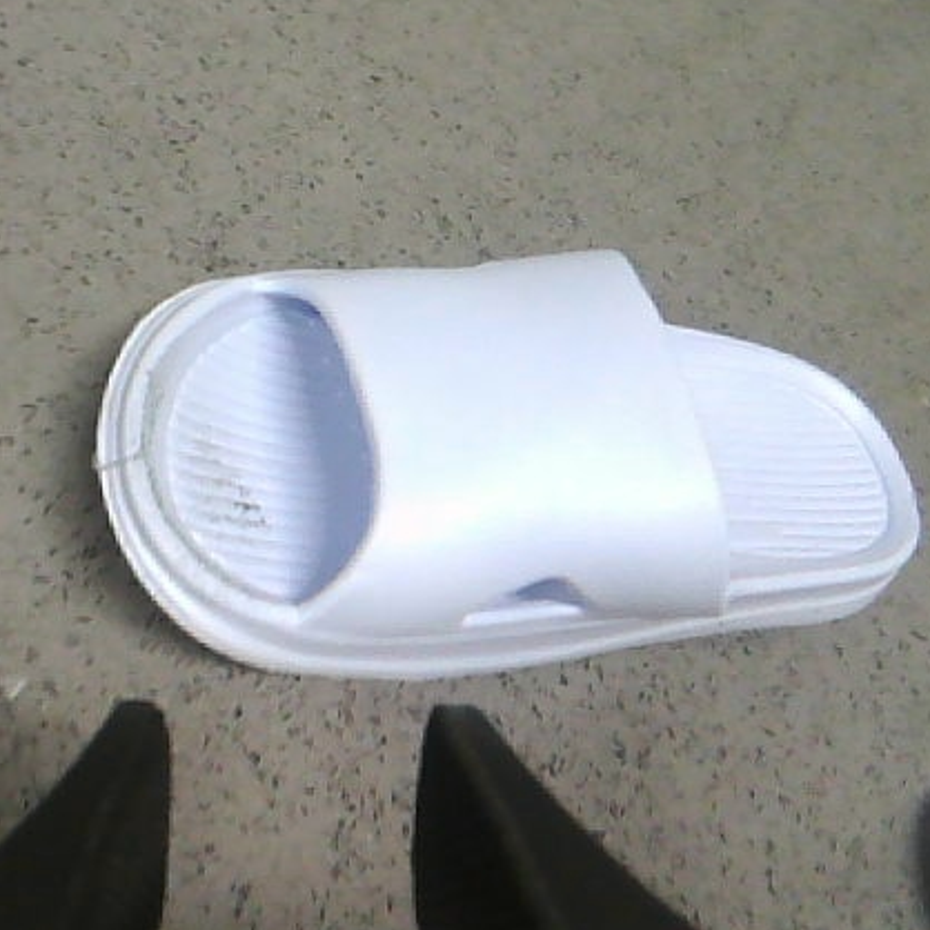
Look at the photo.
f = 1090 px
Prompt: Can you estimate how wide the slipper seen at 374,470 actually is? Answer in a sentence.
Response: Width-wise, the slipper seen at 374,470 comes in at 9.3 centimetres.

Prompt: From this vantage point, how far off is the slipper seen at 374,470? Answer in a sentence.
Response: From where the picture was taken, the slipper seen at 374,470 is about 21.7 centimetres away.

